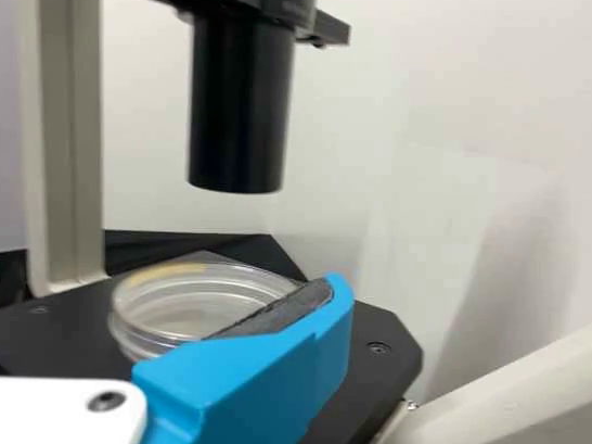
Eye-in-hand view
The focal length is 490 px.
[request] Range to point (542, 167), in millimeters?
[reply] about 374 millimeters
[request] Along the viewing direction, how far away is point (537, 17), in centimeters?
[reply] about 38.0 centimeters
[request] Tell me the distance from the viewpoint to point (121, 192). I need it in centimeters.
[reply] about 93.9 centimeters
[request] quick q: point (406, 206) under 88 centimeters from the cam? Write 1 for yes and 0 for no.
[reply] 1
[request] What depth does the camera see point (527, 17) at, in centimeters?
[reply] about 39.0 centimeters
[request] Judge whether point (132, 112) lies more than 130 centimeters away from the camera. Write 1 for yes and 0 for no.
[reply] 0
